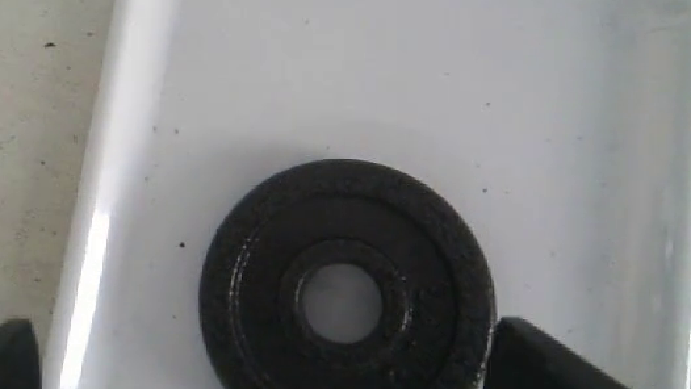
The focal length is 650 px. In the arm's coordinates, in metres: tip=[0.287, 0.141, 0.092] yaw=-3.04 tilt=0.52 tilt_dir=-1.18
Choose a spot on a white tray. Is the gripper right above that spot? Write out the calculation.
White tray: pixel (505, 63)
Spot straight below the gripper: (306, 329)
Error right in the image ≈ 0.066 m
Error up in the image ≈ 0.090 m
Image right, in the arm's axes = (cos(yaw), sin(yaw)) = (cos(-3.04), sin(-3.04)) = (-0.995, -0.101)
Image up, in the arm's axes = (-sin(yaw), cos(yaw)) = (0.101, -0.995)
Move = error right * image right + error up * image up = 0.066 * (-0.995, -0.101) + 0.090 * (0.101, -0.995) = (-0.057, -0.096) m
Target = tip + move = (0.287, 0.141) + (-0.057, -0.096) = (0.230, 0.045) m
Distance to move = sqrt((-0.057)^2 + (-0.096)^2) = 0.112 m
Lined up (within 0.02 m)? 0.112 >= 0.02, so no
